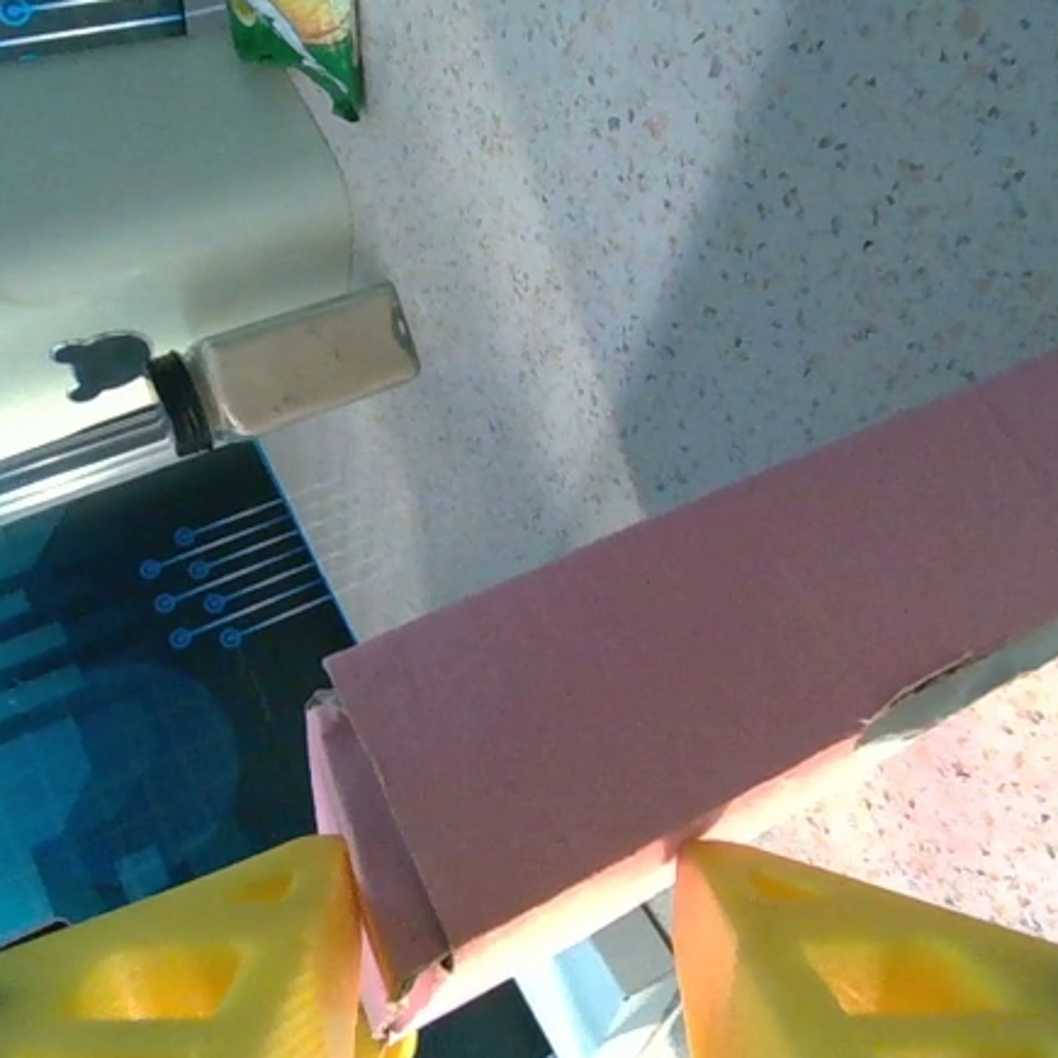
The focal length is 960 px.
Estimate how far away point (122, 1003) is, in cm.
7.1
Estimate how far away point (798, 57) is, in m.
0.173
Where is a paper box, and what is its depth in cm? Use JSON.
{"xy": [524, 745], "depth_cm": 8.5}
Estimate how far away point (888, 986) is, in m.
0.073
